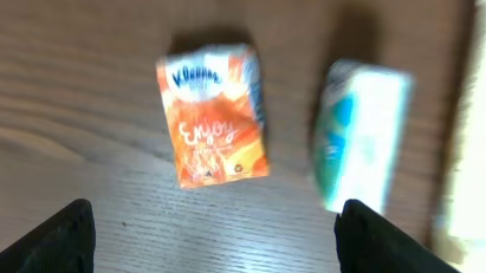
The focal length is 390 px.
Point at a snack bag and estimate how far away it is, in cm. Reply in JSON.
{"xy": [207, 78], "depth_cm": 20.7}
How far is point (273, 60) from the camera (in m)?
0.233
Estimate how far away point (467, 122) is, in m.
0.196
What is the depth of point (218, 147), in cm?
20.7
